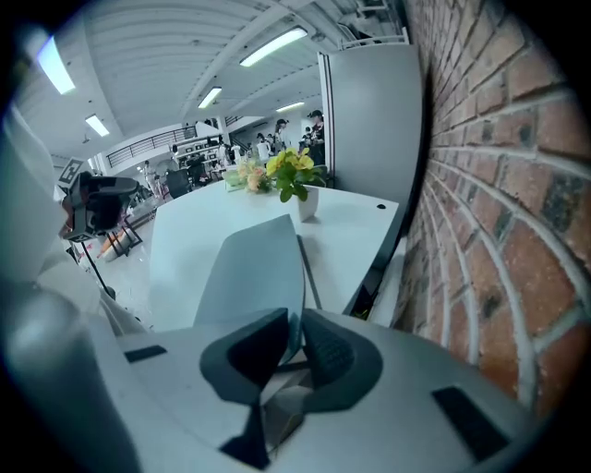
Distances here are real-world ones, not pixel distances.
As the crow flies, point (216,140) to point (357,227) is 553.9cm.
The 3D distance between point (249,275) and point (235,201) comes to 43.0cm.
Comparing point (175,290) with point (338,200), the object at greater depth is point (338,200).
